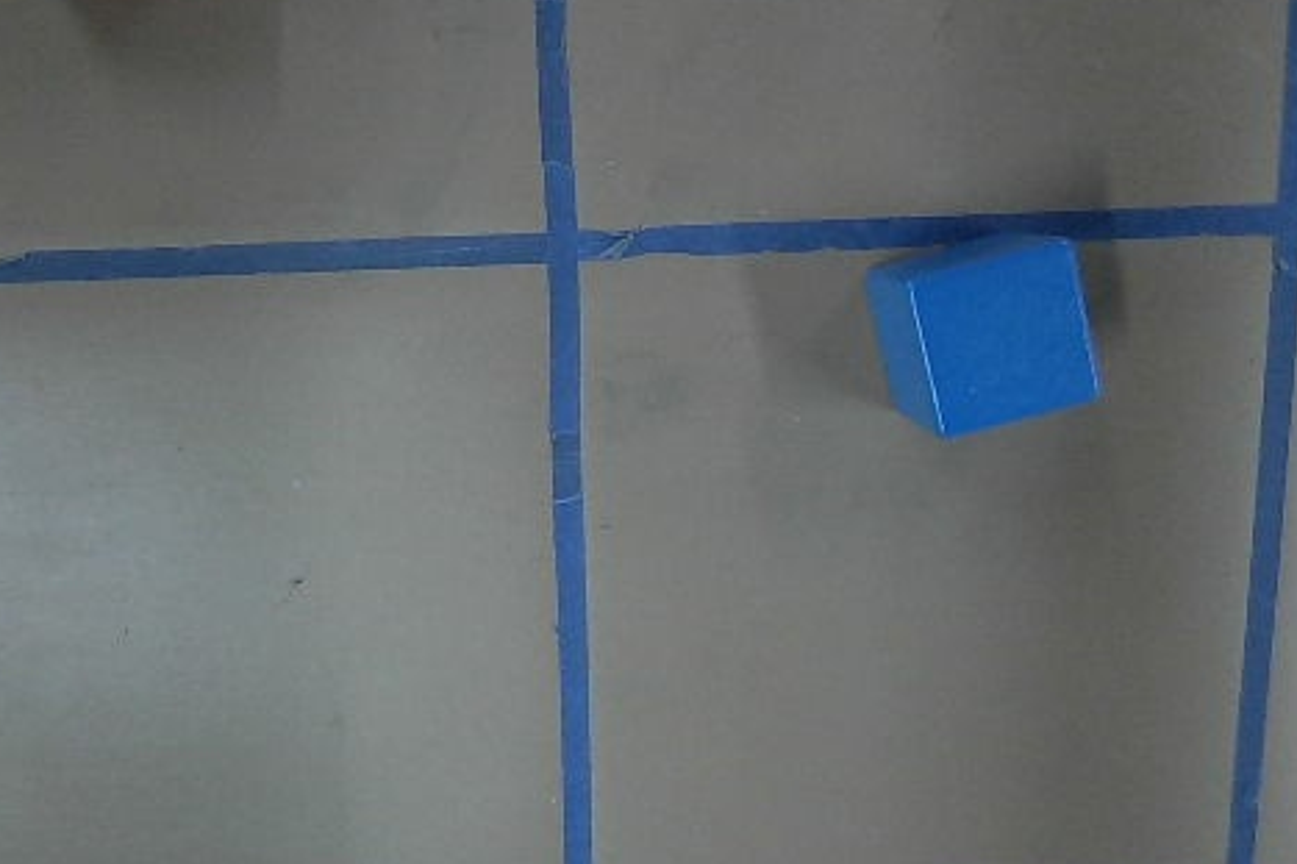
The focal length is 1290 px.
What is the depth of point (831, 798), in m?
0.46
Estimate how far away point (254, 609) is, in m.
0.44
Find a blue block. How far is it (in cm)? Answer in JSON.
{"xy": [981, 320], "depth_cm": 37.6}
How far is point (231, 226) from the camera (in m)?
0.42
